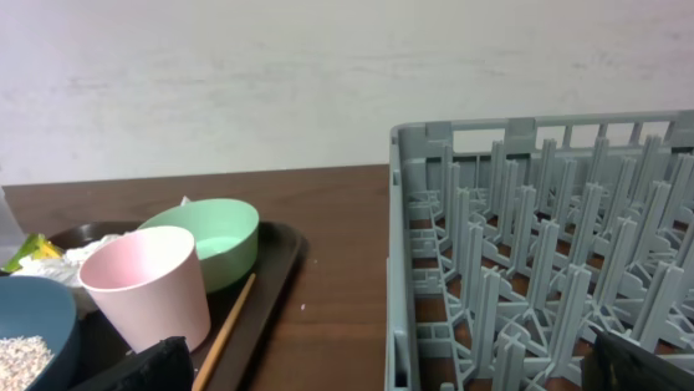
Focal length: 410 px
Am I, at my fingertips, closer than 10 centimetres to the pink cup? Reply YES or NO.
NO

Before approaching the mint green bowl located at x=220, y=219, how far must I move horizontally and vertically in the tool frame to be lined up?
left 17.6 centimetres; down 10.7 centimetres

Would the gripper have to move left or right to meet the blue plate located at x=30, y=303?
left

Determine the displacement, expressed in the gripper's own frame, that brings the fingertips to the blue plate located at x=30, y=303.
left 28.9 centimetres; down 12.4 centimetres; forward 19.6 centimetres

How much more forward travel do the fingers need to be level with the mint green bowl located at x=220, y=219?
32.4 centimetres

